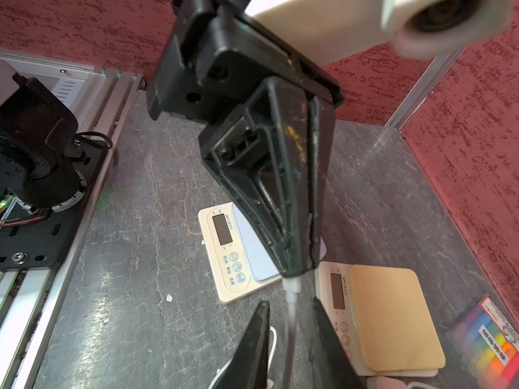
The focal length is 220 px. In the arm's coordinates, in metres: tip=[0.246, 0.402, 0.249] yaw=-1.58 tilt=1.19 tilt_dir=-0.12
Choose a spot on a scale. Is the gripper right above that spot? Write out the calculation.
Scale: pixel (244, 270)
Going straight down, the gripper lands at: (232, 362)
Offset right in the picture ≈ -0.001 m
Offset up in the picture ≈ 0.097 m
Picture right, in the arm's axes = (cos(yaw), sin(yaw)) = (cos(-1.58), sin(-1.58)) = (-0.009, -1.000)
Picture up, in the arm's axes = (-sin(yaw), cos(yaw)) = (1.000, -0.009)
Move = offset right × picture right + offset up × picture up = -0.001 × (-0.009, -1.000) + 0.097 × (1.000, -0.009) = (0.097, 0.000) m
New position = tip + move = (0.246, 0.402) + (0.097, 0.000) = (0.343, 0.402) m
Length of the move = √(0.097² + 0.000²) = 0.097 m
Lined up (within 0.02 m)? 0.097 ≥ 0.02, so no
